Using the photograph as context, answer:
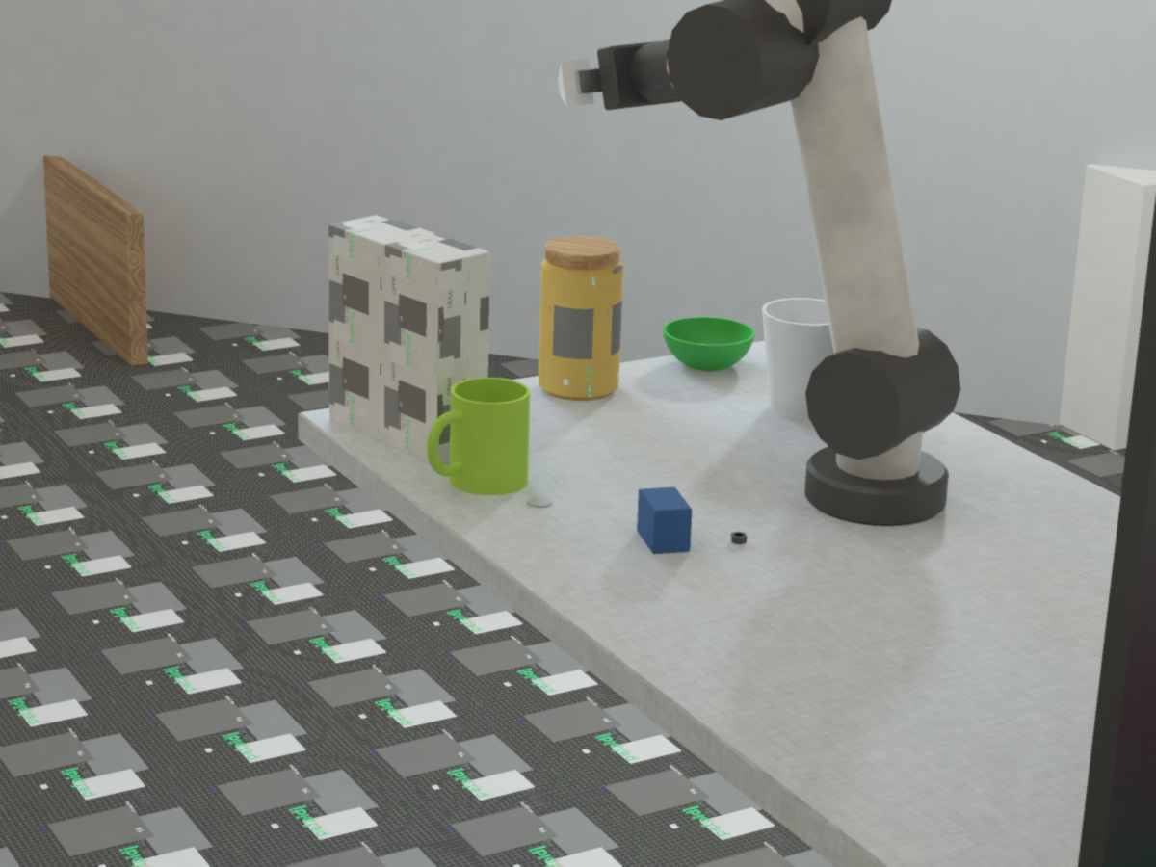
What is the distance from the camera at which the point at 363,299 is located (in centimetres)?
227.4

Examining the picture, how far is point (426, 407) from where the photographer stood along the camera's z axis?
7.349ft

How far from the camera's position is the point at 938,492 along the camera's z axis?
2.156m

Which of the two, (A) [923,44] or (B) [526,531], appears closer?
(B) [526,531]

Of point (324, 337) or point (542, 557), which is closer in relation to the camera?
point (542, 557)

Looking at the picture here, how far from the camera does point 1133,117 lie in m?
4.817

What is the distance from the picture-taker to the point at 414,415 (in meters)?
2.255

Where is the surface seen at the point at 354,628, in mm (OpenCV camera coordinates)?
(-370, 323, 4034)

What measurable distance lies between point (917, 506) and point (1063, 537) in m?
0.129

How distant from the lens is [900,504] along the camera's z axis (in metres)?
2.135

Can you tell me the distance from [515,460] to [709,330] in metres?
0.458

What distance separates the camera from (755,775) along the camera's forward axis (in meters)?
1.721

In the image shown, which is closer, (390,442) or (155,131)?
(390,442)

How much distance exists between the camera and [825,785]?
5.565 ft

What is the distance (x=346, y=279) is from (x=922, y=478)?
22.35 inches

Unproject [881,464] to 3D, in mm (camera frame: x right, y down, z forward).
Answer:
(268, 28, 2149)

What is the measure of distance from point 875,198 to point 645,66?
0.239 metres
